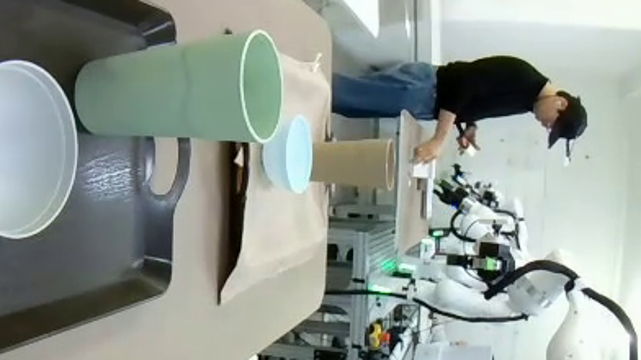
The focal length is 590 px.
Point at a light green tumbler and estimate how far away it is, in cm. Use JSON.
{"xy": [216, 87], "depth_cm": 46.3}
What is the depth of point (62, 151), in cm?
44.0
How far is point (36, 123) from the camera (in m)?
0.425
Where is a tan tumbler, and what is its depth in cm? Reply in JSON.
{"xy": [362, 164], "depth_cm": 116.2}
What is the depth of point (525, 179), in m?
5.112
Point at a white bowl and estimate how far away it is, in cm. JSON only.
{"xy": [5, 135], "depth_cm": 41.2}
